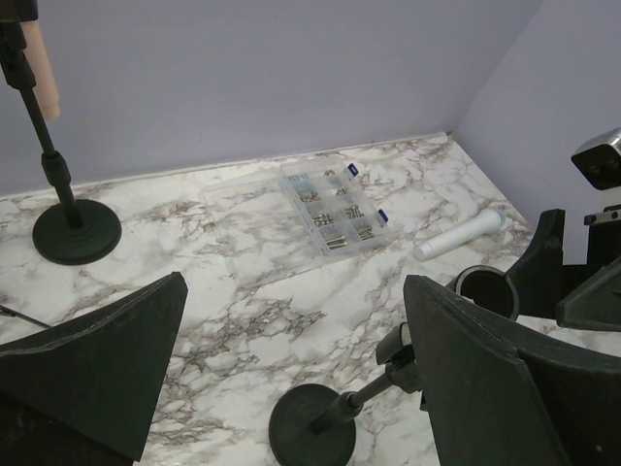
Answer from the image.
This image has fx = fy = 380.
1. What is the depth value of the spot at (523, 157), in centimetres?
85.7
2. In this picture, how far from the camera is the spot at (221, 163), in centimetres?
70.1
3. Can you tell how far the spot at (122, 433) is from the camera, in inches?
3.9
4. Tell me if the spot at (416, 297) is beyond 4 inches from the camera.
yep
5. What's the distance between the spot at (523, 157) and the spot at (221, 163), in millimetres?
667
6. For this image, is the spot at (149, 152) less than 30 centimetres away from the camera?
nope
